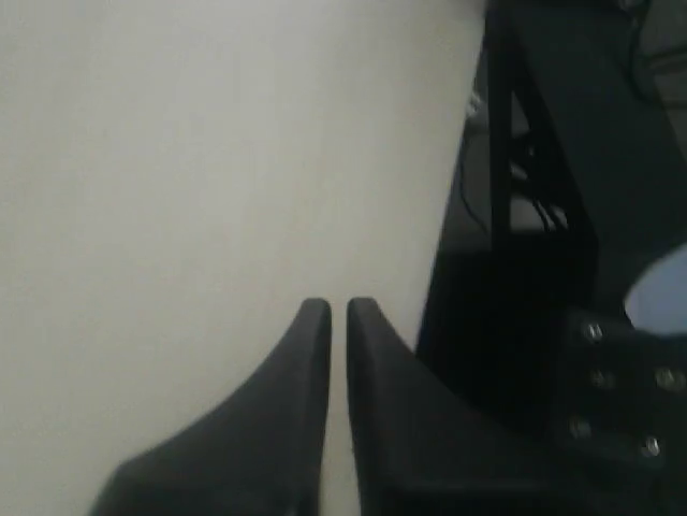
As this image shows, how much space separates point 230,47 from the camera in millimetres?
307

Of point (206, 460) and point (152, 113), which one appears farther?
point (152, 113)

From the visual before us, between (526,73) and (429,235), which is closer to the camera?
(429,235)

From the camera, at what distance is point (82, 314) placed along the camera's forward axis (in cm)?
24.9

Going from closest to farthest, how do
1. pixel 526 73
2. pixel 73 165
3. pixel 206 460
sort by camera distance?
pixel 206 460 → pixel 73 165 → pixel 526 73

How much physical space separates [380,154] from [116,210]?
147 millimetres

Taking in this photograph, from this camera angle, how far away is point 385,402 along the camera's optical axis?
0.09 meters

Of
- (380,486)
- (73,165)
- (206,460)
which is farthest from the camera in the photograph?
(73,165)

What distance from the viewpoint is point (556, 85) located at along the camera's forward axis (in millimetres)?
342

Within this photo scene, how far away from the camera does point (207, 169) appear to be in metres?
0.28

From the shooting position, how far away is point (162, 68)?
294mm

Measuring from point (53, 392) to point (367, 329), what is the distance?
0.19 metres

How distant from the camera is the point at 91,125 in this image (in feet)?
0.90

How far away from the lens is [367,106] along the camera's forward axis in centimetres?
31.7

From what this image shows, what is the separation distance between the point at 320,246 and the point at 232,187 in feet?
0.19

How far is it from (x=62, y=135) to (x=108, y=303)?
90 millimetres

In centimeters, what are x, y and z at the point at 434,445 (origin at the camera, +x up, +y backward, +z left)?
(-2.6, -6.6, -1.2)

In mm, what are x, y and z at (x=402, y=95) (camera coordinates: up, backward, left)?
(85, -325, -37)

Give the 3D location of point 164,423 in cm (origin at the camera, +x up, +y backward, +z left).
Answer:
(-8.7, -24.5, 8.1)

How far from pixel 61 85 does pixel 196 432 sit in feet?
0.87

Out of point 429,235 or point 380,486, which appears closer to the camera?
point 380,486

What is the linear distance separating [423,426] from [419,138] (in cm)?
26.3

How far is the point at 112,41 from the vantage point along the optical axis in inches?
11.47
